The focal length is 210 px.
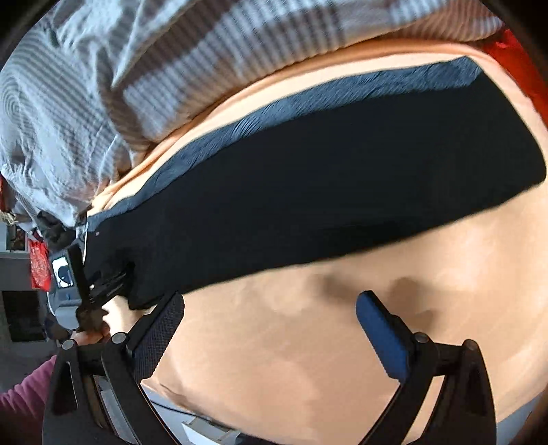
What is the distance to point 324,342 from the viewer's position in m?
0.147

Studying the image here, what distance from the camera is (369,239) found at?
14.2cm

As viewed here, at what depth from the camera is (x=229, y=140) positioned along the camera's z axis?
0.678 ft

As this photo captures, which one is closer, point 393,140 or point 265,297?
point 393,140

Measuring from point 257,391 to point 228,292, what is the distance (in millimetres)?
109

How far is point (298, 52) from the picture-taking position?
146mm

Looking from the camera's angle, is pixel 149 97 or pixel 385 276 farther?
pixel 149 97

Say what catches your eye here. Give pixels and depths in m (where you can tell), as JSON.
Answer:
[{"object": "orange bed sheet", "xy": [308, 342], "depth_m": 0.153}, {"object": "red cloth", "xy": [513, 58]}]

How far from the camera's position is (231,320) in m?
0.191

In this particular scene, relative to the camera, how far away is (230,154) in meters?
0.204

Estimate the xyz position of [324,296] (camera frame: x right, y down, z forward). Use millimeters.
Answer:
(39, 49, 153)

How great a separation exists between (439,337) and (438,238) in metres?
0.073

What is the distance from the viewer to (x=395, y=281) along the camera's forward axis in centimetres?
12.9

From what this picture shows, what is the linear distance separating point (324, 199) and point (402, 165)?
7.0 cm

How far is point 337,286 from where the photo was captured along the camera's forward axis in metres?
0.150

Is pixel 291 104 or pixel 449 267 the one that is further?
pixel 291 104

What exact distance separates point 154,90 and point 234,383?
0.342 m

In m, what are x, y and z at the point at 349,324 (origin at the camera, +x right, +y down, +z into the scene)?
(0.057, 0.070, 0.141)
